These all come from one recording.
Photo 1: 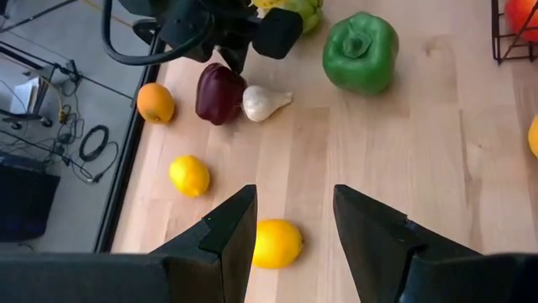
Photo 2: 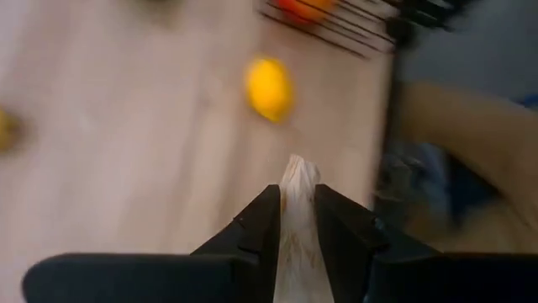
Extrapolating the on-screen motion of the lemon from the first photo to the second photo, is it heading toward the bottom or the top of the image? the top
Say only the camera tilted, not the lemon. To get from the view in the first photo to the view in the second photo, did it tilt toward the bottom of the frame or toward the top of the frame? toward the bottom of the frame
